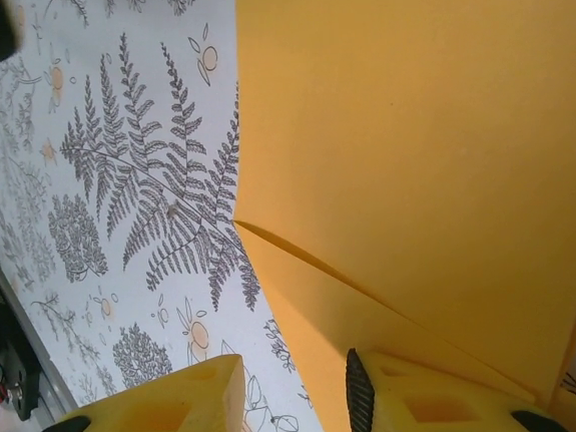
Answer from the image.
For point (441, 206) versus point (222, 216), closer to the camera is point (441, 206).
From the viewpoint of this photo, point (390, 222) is 0.088 meters away.
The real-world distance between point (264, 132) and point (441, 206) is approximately 0.055 meters.
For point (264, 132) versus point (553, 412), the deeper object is point (264, 132).
